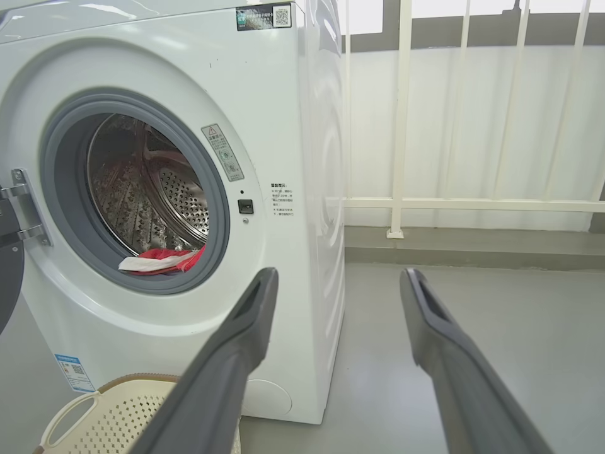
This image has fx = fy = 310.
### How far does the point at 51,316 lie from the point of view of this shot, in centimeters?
63.3

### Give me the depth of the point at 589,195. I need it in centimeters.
105.5

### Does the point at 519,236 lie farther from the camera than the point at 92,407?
Yep.

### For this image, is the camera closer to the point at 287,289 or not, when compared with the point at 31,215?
Yep.

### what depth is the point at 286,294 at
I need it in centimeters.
49.0

